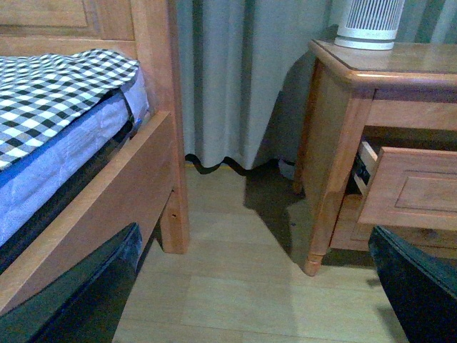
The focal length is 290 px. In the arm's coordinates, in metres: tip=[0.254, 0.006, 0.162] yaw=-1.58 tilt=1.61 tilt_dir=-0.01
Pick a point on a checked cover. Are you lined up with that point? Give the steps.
Checked cover: at (58, 93)
Going straight down, the gripper lands: below the picture
Offset right in the picture ~ -0.201 m
Offset up in the picture ~ 0.245 m
Picture right, in the arm's axes = (cos(yaw), sin(yaw)) = (cos(-1.58), sin(-1.58)) = (-0.009, -1.000)
Picture up, in the arm's axes = (-sin(yaw), cos(yaw)) = (1.000, -0.009)
Move = offset right * picture right + offset up * picture up = -0.201 * (-0.009, -1.000) + 0.245 * (1.000, -0.009) = (0.247, 0.199) m
New position = tip + move = (0.254, 0.006) + (0.247, 0.199) = (0.501, 0.205) m
Distance to move = sqrt(0.247**2 + 0.199**2) = 0.317 m
Lined up (within 0.02 m)? 0.317 >= 0.02, so no
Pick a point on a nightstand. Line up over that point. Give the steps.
Nightstand: at (335, 143)
Going straight down, the gripper lands: below the picture
Offset right in the picture ~ 0.184 m
Offset up in the picture ~ 0.389 m
Picture right, in the arm's axes = (cos(yaw), sin(yaw)) = (cos(-1.58), sin(-1.58)) = (-0.009, -1.000)
Picture up, in the arm's axes = (-sin(yaw), cos(yaw)) = (1.000, -0.009)
Move = offset right * picture right + offset up * picture up = 0.184 * (-0.009, -1.000) + 0.389 * (1.000, -0.009) = (0.387, -0.188) m
New position = tip + move = (0.254, 0.006) + (0.387, -0.188) = (0.641, -0.182) m
Distance to move = sqrt(0.387**2 + (-0.188)**2) = 0.430 m
Lined up already (within 0.02 m)? 0.430 >= 0.02, so no
